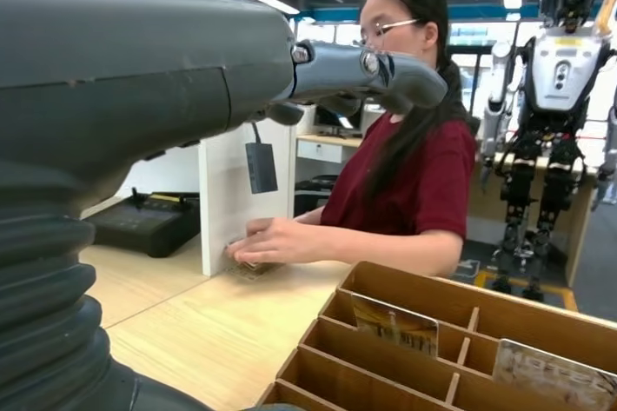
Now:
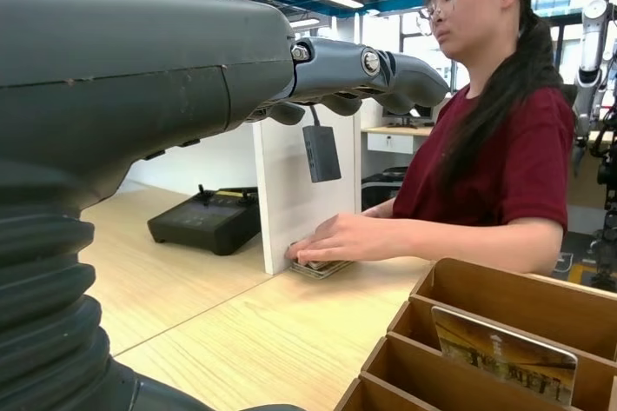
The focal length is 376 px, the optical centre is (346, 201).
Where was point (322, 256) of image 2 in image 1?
[259, 258]
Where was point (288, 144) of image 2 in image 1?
[229, 157]
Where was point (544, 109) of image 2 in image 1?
[452, 138]
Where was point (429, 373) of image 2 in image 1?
[348, 344]
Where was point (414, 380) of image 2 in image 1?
[337, 350]
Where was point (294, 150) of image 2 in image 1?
[235, 163]
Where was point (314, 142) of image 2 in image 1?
[255, 157]
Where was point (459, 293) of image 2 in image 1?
[372, 287]
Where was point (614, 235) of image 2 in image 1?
[512, 245]
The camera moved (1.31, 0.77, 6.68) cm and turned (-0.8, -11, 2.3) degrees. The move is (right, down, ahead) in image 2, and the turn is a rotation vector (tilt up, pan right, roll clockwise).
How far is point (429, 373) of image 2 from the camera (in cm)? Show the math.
Same point in image 1: (348, 344)
Lens distortion: small
Corrected for the turn = (348, 344) rotated by (0.8, 11, -2.3) degrees = (427, 339)
Disparity in y = 339 - 373 = -34 px
Pixels from centre = 339 - 201 = 138 px
Depth = (focal length · move down - pixels from centre · move ahead) / disparity = (376 · 0.77 - 138 · 6.68) / (-34) = (289.52 - 921.84) / (-34) = -632.32 / (-34) = 18.6 cm
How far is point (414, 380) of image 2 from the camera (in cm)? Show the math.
Same point in image 1: (337, 350)
Lens distortion: small
Corrected for the turn = (337, 350) rotated by (0.8, 11, -2.3) degrees = (416, 345)
Disparity in y = 345 - 380 = -35 px
Pixels from centre = 345 - 201 = 144 px
Depth = (focal length · move down - pixels from centre · move ahead) / disparity = (376 · 0.77 - 144 · 6.68) / (-35) = (289.52 - 961.92) / (-35) = -672.4 / (-35) = 19.2 cm
